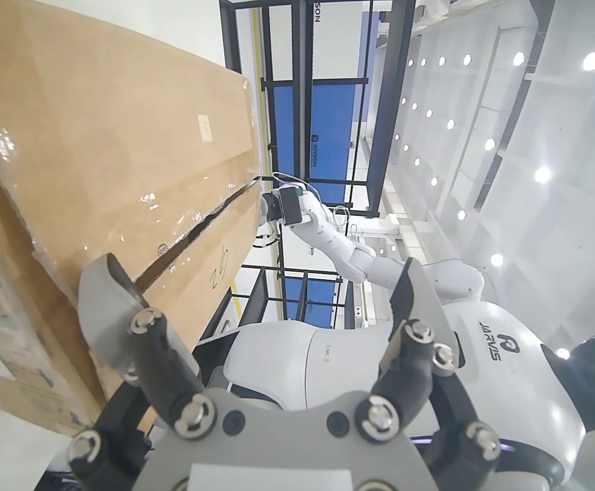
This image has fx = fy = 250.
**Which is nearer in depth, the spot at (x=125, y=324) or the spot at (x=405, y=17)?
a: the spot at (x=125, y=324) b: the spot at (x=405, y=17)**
a

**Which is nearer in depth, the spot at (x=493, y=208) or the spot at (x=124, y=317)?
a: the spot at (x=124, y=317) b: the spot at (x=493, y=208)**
a

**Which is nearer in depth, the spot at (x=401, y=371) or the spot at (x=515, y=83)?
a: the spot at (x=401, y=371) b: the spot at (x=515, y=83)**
a

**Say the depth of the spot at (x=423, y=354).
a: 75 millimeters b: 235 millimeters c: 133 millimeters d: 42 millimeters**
a

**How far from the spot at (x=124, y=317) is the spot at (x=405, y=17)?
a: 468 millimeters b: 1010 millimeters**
b

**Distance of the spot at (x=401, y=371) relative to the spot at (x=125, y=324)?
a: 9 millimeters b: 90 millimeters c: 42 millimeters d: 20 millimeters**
b

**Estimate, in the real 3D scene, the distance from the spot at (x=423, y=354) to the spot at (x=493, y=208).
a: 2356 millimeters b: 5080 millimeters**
b

